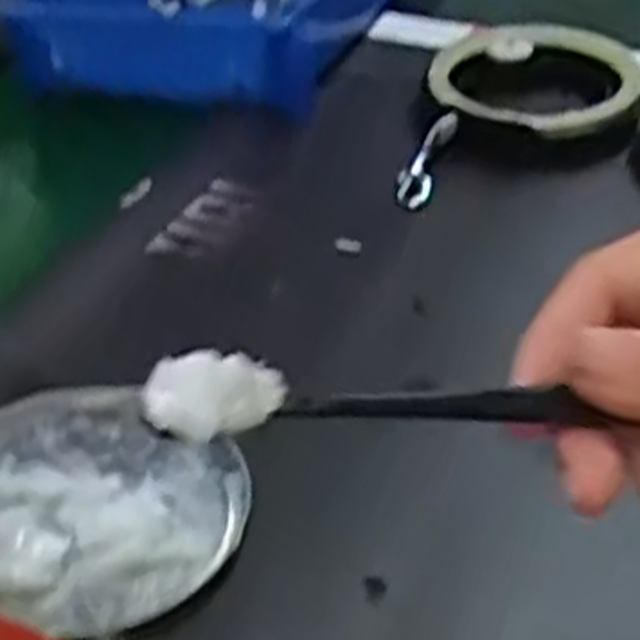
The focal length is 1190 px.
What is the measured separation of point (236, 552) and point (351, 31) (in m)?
0.47

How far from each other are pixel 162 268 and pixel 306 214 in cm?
8.0

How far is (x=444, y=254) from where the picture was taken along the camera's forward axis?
0.62 m

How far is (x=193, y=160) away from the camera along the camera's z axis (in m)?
0.69

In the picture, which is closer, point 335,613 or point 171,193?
point 335,613

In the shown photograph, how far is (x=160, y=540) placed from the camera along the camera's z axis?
1.484ft

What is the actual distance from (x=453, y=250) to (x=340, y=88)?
0.479 ft

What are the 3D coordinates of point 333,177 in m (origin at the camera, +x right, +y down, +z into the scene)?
(0.007, -0.077, 0.654)

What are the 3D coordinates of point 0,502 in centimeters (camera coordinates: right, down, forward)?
(-12.5, 7.1, 46.2)

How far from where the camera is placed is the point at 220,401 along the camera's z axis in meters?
0.24

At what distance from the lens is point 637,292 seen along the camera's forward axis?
0.32 m

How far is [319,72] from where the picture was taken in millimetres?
711

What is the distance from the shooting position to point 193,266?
1.995 feet

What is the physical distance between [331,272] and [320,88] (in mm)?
141

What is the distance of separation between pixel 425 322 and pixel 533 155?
14.3 cm

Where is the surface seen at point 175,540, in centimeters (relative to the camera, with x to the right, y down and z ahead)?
(-5.6, 8.4, 45.2)

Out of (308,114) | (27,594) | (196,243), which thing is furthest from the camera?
(308,114)

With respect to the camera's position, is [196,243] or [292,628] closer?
[292,628]

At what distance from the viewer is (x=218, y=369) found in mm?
247

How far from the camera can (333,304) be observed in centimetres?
58.9

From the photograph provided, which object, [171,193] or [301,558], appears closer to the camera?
[301,558]

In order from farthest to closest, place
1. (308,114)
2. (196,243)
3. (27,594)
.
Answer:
(308,114), (196,243), (27,594)

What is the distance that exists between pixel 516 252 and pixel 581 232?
0.04m
